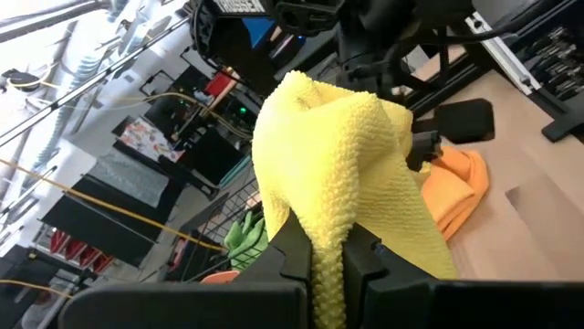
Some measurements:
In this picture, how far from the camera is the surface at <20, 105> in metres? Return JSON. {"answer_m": 3.9}
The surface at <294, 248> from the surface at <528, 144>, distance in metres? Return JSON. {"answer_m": 0.5}
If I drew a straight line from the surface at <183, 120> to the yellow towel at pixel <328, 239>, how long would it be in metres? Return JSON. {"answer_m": 4.9}
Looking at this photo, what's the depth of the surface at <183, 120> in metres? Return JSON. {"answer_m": 4.6}
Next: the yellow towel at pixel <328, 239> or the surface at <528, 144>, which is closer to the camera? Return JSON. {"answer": "yellow towel at pixel <328, 239>"}
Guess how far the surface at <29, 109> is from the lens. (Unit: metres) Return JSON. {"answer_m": 3.9}
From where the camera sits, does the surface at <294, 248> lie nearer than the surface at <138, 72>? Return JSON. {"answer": true}
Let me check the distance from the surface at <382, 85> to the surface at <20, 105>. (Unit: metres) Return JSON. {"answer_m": 5.2}
